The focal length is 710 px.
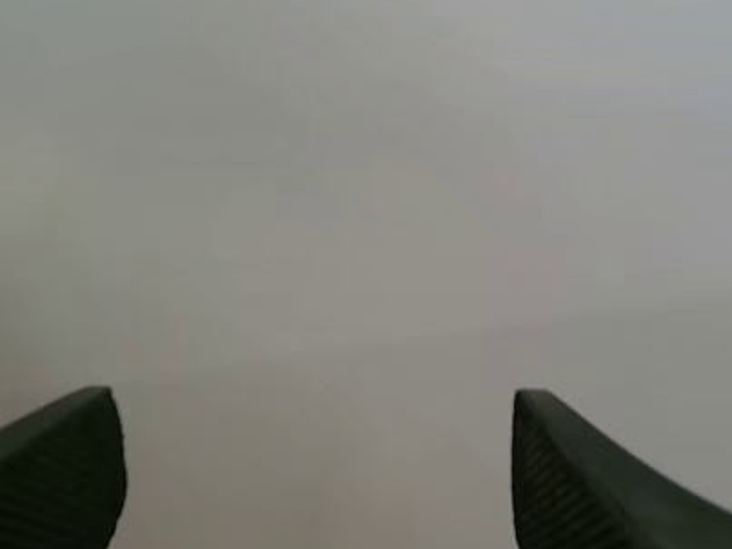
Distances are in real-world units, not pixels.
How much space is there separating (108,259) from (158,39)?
0.395 ft

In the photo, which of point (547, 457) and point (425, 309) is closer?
point (547, 457)

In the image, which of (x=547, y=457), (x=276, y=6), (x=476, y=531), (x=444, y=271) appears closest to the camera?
(x=547, y=457)

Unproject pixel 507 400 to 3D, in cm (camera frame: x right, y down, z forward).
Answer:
(7.4, 6.5, 36.7)

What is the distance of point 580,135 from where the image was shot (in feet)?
0.954

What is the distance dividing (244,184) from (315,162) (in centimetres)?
3.7

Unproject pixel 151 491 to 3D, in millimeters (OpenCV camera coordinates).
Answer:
(-131, 133, 448)

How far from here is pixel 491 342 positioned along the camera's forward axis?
351mm

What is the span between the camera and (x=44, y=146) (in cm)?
34.0

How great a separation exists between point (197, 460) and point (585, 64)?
310 millimetres

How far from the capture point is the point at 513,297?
336mm

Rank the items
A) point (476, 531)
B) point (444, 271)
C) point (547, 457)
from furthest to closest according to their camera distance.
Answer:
point (476, 531), point (444, 271), point (547, 457)

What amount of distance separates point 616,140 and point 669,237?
2.05 inches

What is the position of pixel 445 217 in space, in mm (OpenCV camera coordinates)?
(37, -27, 321)

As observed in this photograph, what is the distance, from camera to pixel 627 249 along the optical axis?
31.3cm

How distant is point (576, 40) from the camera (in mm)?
272

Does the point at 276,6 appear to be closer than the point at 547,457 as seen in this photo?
No

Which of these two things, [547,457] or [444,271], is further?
[444,271]

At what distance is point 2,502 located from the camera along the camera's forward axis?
8.7 cm

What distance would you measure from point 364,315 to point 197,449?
14.4 cm

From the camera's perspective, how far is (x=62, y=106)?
12.90 inches

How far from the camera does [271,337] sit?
0.373m

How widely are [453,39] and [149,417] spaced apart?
0.274 m
